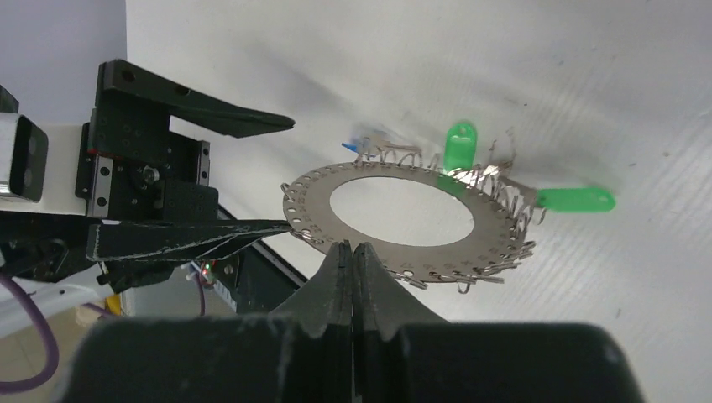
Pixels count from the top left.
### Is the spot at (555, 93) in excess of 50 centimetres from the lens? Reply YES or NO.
NO

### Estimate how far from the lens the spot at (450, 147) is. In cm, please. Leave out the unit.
29.2

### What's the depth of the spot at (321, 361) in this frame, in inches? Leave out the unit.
1.8

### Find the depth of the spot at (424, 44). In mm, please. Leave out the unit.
285

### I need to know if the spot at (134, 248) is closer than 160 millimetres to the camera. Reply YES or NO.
NO

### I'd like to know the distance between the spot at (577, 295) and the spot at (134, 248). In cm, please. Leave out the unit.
30.4

